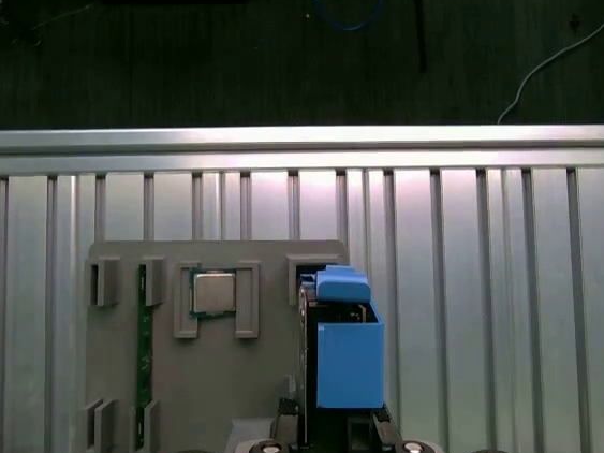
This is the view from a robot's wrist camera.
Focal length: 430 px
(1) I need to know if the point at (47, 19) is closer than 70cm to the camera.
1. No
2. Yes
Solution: 1
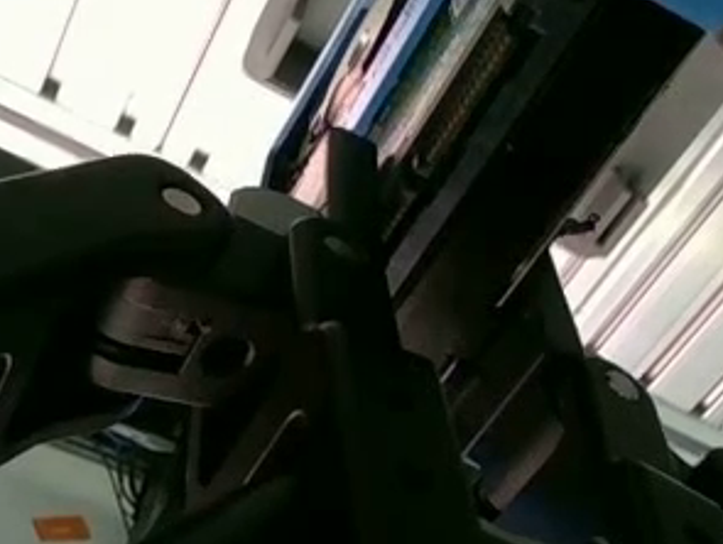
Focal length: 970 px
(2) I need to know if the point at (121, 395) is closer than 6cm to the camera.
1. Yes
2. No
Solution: 2
